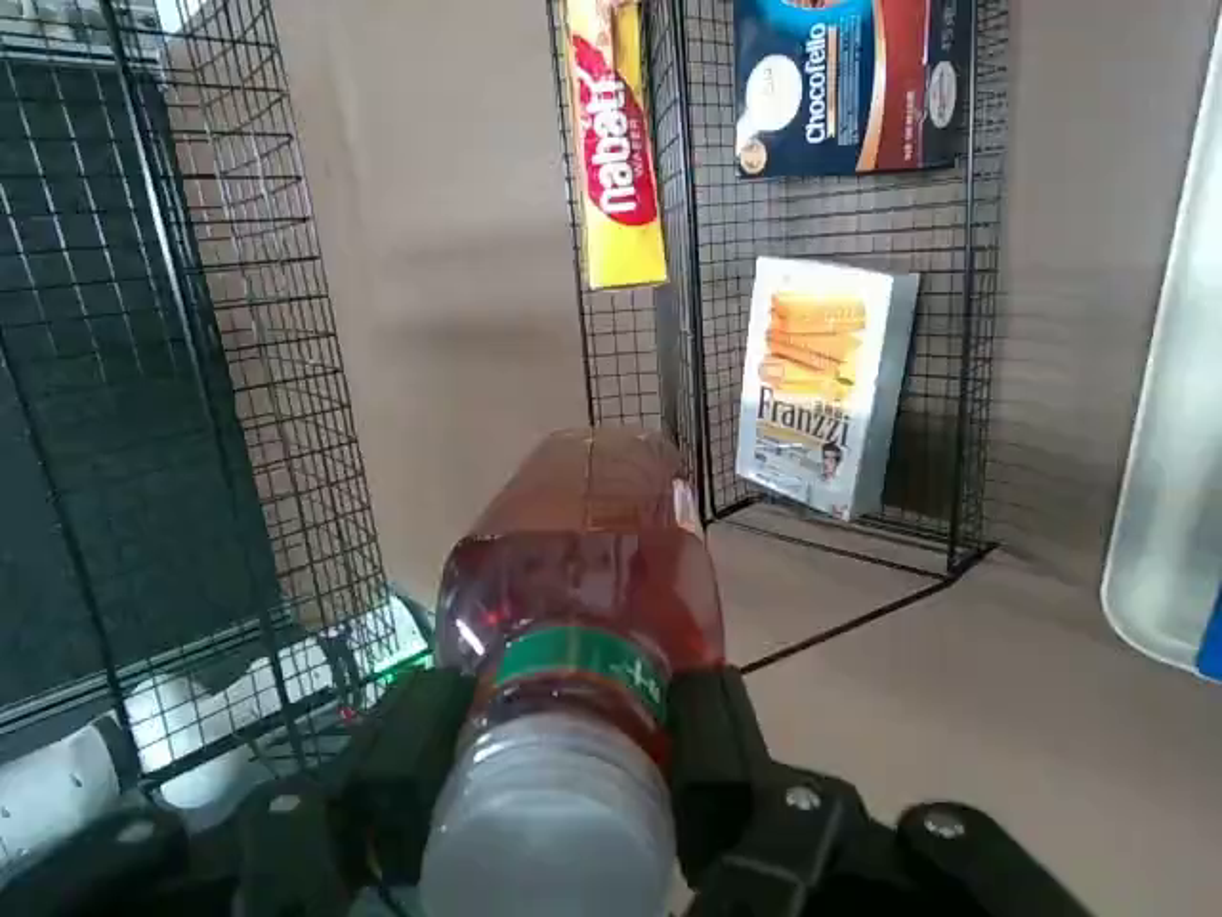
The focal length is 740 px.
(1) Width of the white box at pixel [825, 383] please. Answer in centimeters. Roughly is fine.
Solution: 10
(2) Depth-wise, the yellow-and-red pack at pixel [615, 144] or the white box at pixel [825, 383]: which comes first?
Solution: yellow-and-red pack
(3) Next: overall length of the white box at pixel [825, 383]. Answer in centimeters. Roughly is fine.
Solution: 16
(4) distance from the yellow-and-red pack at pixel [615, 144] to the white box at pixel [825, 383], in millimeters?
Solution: 214
